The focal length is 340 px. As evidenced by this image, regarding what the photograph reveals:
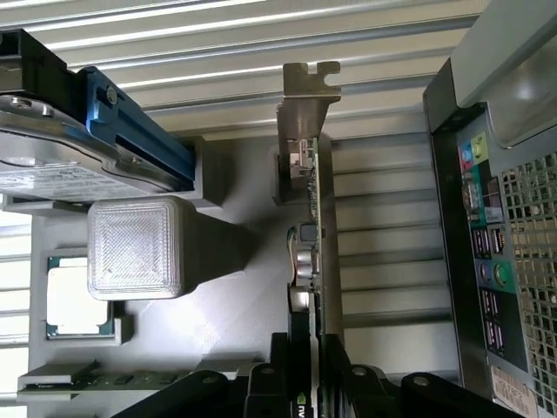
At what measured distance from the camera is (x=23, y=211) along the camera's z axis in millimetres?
216

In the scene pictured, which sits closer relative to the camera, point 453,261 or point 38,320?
point 453,261

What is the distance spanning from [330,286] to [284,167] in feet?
0.278

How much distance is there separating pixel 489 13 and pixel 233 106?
16.4cm

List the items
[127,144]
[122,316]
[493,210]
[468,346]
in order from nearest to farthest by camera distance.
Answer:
[127,144], [493,210], [468,346], [122,316]

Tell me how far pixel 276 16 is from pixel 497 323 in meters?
0.254

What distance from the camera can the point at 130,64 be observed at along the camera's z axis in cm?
26.7

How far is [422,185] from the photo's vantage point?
0.233 meters

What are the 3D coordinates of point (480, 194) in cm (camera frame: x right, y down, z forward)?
(11.7, -1.1, 19.6)

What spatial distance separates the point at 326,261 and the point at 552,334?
12.0 centimetres

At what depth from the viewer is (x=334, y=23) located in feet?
0.829

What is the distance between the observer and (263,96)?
25.2 cm

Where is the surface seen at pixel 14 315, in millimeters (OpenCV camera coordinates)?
(-196, 76, 252)

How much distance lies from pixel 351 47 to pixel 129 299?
0.232m

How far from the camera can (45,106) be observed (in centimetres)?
10.0

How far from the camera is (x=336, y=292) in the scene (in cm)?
22.7

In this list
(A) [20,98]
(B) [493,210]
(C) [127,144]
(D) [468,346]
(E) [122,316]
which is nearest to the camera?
(A) [20,98]

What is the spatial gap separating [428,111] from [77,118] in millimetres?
210

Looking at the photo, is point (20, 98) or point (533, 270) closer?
point (20, 98)

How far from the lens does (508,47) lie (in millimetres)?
141

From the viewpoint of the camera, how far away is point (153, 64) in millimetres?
265

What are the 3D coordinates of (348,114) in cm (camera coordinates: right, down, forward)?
(5.0, -7.0, 24.4)

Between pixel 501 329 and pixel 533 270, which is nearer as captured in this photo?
pixel 533 270
